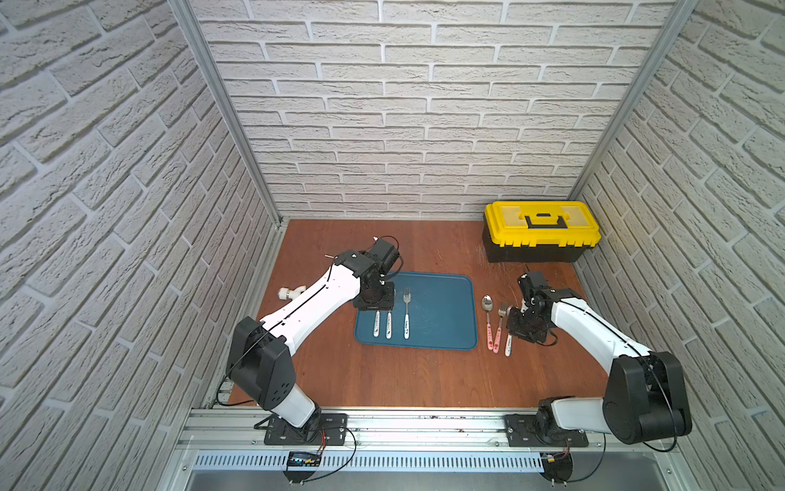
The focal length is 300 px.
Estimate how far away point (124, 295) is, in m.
0.580
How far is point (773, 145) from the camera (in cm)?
53.1
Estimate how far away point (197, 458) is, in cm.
72.0
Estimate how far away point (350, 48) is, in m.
0.783
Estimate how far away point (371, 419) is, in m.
0.783
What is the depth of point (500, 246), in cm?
97.9
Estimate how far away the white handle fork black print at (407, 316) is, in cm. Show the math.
Real size ≈ 15.9 cm
Edge pixels: (407, 292), (407, 339)
Apparent size = 339 − 292 = 47 px
Distance from the camera = focal length × real size ÷ apparent size = 300 × 15.9 ÷ 47 = 101.5 cm
